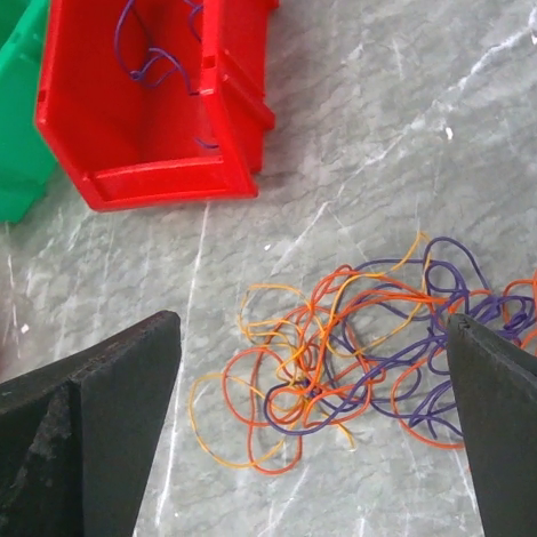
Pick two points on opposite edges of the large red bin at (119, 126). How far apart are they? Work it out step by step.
Real size ≈ 13.3 cm
Opposite edges: (38, 99), (264, 99)
Apparent size = 264 − 38 = 226 px
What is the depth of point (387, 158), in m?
0.30
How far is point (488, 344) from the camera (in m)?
0.11
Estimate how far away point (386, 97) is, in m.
0.31
